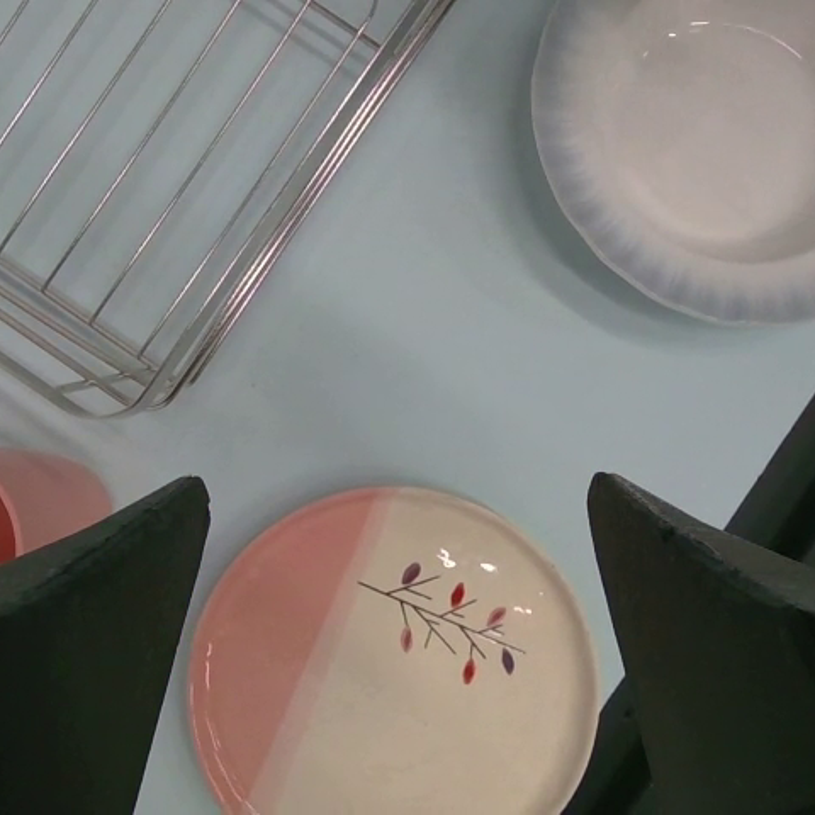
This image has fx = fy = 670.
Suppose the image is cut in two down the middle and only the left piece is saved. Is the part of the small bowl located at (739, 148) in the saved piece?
no
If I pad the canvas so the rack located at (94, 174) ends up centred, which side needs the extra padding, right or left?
left
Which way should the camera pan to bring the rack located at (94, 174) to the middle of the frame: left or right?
left
